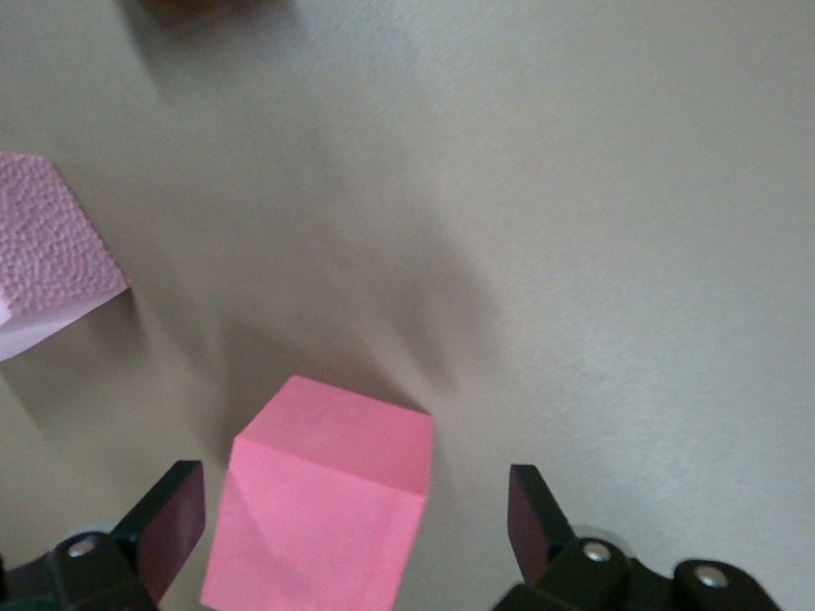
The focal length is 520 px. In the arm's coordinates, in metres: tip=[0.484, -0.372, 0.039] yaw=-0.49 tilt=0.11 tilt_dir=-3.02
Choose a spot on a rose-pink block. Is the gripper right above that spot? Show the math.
Rose-pink block: at (322, 497)
Spot straight below the gripper: (357, 491)
Error right in the image: about -0.007 m
Error up in the image: about 0.009 m
Image right, in the arm's axes = (cos(yaw), sin(yaw)) = (cos(-0.49), sin(-0.49)) = (0.882, -0.471)
Image up, in the arm's axes = (-sin(yaw), cos(yaw)) = (0.471, 0.882)
Move = error right * image right + error up * image up = -0.007 * (0.882, -0.471) + 0.009 * (0.471, 0.882) = (-0.002, 0.011) m
Target = tip + move = (0.484, -0.372) + (-0.002, 0.011) = (0.482, -0.361) m
Distance to move = sqrt((-0.002)^2 + 0.011^2) = 0.011 m
Lined up (within 0.02 m)? 0.011 < 0.02, so yes
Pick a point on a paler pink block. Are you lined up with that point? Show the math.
Paler pink block: at (18, 256)
Spot straight below the gripper: (357, 491)
Error right in the image: about -0.106 m
Error up in the image: about 0.076 m
Image right, in the arm's axes = (cos(yaw), sin(yaw)) = (cos(-0.49), sin(-0.49)) = (0.882, -0.471)
Image up, in the arm's axes = (-sin(yaw), cos(yaw)) = (0.471, 0.882)
Move = error right * image right + error up * image up = -0.106 * (0.882, -0.471) + 0.076 * (0.471, 0.882) = (-0.058, 0.117) m
Target = tip + move = (0.484, -0.372) + (-0.058, 0.117) = (0.426, -0.255) m
Distance to move = sqrt((-0.058)^2 + 0.117^2) = 0.131 m
Lined up (within 0.02 m)? 0.131 >= 0.02, so no
